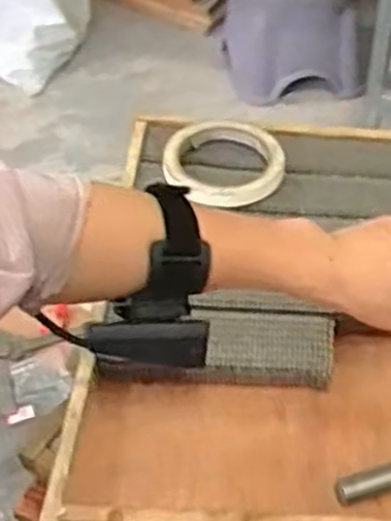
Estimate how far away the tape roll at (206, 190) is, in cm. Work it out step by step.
Edge pixels: (161, 164), (285, 164)
Physical span ~ 10.6 cm
Span in pixels = 285 - 161 = 124 px
Focal length ~ 810 px
Depth = focal length * physical span / span in pixels = 810 * 10.6 / 124 = 69.2 cm
